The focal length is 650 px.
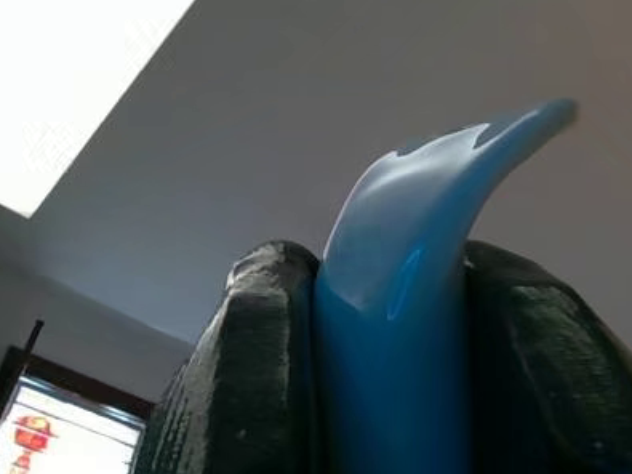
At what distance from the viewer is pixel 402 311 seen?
0.243 feet

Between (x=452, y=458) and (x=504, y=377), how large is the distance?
0.014m

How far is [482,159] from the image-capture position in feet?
0.274

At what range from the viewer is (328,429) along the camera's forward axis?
3.04 inches

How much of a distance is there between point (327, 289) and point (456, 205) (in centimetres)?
1.9

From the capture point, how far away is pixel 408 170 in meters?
0.086

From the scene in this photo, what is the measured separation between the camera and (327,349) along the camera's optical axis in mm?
77

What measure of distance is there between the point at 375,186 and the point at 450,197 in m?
0.013

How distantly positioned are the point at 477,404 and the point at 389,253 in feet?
0.064

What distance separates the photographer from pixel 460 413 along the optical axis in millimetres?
75

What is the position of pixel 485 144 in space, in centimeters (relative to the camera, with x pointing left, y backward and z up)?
(-2.2, -8.6, 1.2)

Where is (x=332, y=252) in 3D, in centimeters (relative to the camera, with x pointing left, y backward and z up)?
(-0.2, -8.5, -0.2)

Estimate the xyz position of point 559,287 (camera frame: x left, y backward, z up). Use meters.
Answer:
(-0.027, -0.074, -0.006)

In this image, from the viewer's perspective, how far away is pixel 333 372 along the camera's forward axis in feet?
0.252

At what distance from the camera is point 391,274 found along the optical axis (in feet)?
0.248

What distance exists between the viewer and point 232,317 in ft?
0.236

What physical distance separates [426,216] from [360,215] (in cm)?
1.0
